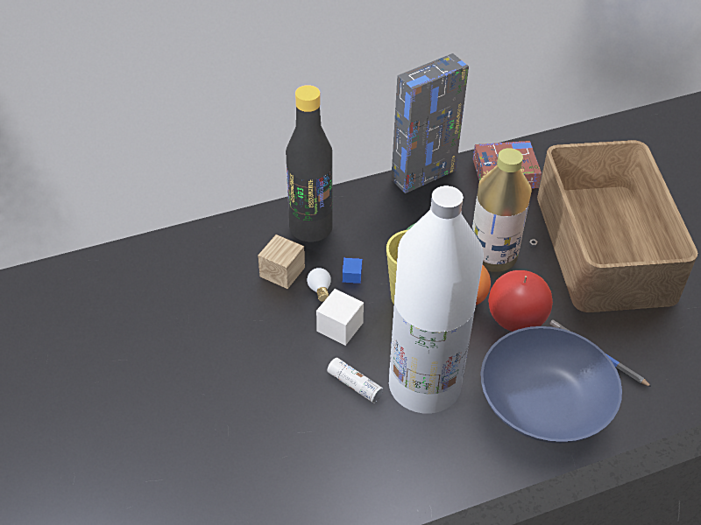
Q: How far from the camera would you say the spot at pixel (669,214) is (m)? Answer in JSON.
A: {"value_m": 1.27}
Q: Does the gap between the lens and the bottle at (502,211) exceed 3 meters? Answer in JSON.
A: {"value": false}
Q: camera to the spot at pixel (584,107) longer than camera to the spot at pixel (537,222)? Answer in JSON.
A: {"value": true}
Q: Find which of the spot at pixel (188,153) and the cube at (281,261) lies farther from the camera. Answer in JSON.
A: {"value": "spot at pixel (188,153)"}
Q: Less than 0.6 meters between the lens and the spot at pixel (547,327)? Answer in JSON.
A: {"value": false}
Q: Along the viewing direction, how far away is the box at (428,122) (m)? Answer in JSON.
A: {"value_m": 1.32}
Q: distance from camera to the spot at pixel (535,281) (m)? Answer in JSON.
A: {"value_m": 1.19}
